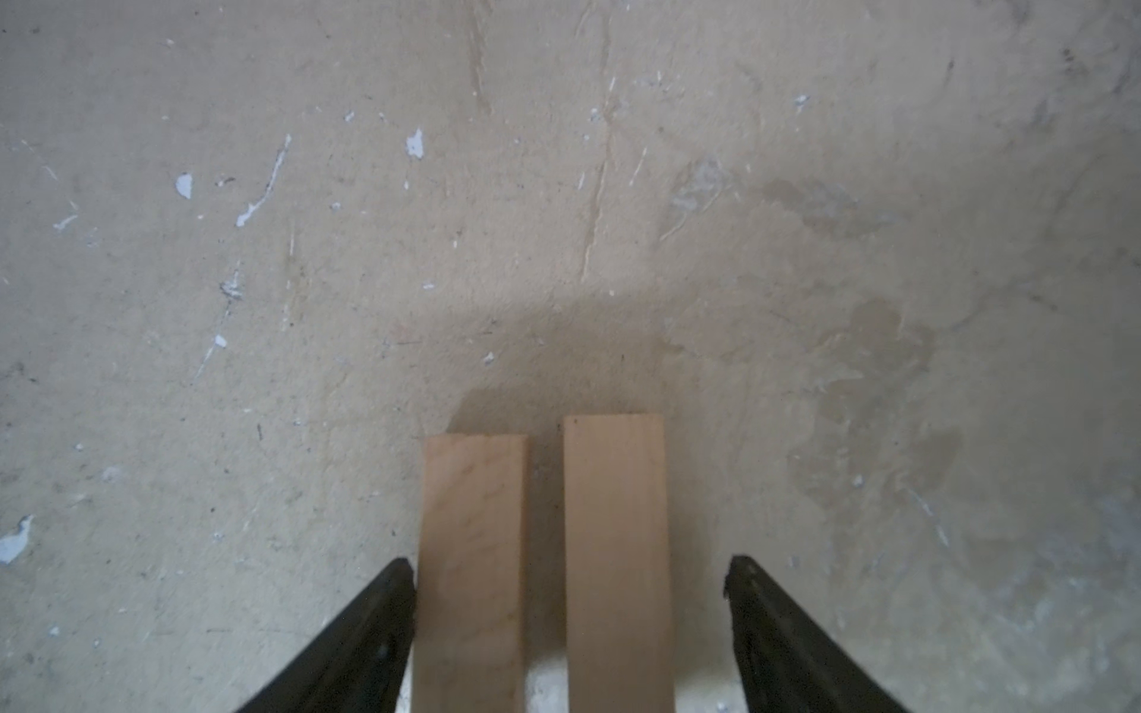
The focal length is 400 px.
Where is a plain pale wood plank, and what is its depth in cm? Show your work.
Pixel: (620, 617)
Edge pixels: (566, 565), (669, 563)
Size in the image = √((669 - 566)² + (565 - 563)²) = 103 px
Real size ≈ 2.4 cm
Depth = focal length · real size / size in the image = 400 · 2.4 / 103 = 9.3 cm
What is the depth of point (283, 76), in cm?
12.7
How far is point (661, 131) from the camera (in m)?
0.124
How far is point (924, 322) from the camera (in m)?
0.116
